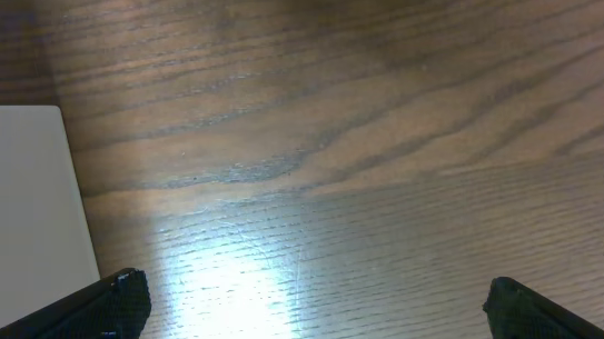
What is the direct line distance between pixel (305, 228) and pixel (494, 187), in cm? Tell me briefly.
I get 11.2 cm.
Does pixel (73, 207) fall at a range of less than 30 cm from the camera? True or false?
true
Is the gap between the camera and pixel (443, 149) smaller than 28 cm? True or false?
true
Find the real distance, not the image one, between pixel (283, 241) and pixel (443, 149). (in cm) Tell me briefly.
That's roughly 10.6 cm.
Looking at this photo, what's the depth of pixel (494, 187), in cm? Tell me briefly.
Depth: 20.4 cm.
